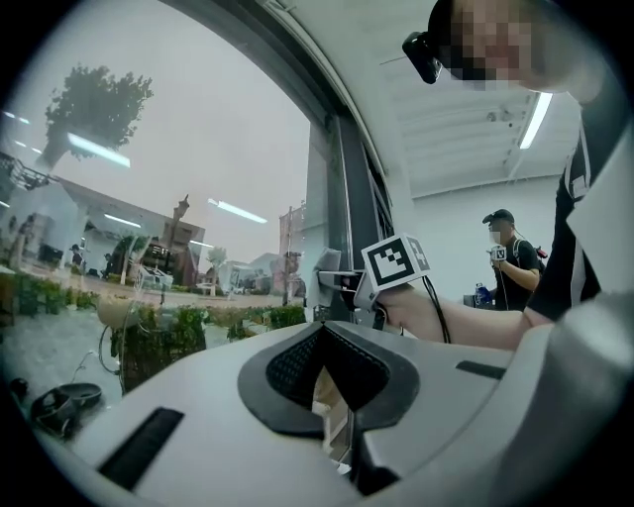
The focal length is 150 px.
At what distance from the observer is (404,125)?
1208 mm

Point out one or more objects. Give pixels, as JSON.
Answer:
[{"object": "person", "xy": [509, 263]}]

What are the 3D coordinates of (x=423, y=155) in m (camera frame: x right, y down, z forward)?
(1.414, -1.282, 1.581)

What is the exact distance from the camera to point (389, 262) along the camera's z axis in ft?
0.624

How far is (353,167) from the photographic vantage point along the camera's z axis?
0.730 meters

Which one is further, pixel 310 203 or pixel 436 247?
pixel 436 247

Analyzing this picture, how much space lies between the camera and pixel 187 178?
327 mm

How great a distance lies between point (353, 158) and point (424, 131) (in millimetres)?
1445

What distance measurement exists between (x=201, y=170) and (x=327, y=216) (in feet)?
1.832

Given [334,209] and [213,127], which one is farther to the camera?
[334,209]

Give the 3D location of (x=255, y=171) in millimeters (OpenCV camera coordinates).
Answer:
(-244, -302, 510)

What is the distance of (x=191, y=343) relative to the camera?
10.52 inches

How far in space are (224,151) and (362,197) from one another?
1.948 ft

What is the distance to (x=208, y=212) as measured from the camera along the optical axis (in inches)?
14.78

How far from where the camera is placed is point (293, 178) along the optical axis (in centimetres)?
66.0

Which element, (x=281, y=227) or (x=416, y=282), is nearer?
(x=281, y=227)

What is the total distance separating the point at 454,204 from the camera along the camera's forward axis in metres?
1.920

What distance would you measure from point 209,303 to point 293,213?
461mm
